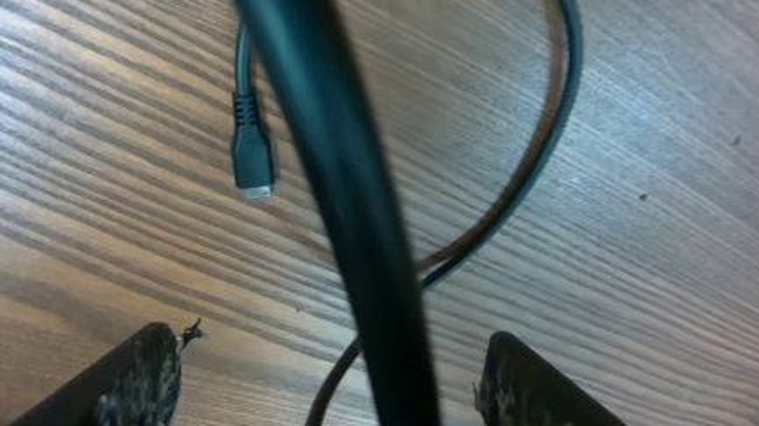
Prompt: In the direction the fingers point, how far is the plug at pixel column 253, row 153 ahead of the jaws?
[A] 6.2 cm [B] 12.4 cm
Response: [B]

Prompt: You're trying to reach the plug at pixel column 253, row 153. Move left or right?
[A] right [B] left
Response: [B]

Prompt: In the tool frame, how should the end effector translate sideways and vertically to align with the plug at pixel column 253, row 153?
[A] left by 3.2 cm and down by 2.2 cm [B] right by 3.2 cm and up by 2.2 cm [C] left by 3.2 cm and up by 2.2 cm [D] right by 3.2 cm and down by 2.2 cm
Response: [A]

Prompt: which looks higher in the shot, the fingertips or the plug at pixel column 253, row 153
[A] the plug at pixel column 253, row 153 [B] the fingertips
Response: [A]

